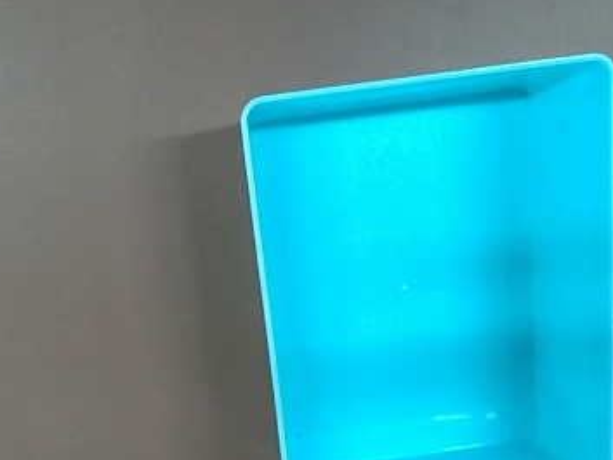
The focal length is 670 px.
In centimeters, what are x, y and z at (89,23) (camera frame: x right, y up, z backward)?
(-16.3, 15.4, -50.5)

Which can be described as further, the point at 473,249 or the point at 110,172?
the point at 473,249

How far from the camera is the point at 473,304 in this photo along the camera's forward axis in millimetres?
572

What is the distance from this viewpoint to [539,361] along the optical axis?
578 mm

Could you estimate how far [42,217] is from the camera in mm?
512

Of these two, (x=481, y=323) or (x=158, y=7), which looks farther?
(x=481, y=323)

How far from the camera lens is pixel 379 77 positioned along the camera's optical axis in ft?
1.778

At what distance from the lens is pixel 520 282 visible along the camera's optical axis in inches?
22.69

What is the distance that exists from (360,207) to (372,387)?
5.98 inches

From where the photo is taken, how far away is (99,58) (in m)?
0.508

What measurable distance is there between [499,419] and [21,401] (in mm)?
405

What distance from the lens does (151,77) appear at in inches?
20.29

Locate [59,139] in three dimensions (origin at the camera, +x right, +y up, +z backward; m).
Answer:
(-0.190, 0.070, -0.509)

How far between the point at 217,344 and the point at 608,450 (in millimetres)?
300

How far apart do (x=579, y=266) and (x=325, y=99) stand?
22.5 centimetres

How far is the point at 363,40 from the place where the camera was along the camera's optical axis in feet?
1.764

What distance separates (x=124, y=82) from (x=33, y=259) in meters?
0.155

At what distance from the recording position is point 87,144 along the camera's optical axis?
0.513 metres

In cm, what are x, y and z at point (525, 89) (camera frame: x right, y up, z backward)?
(16.5, 10.5, -54.9)

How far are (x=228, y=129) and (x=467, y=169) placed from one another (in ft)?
0.634
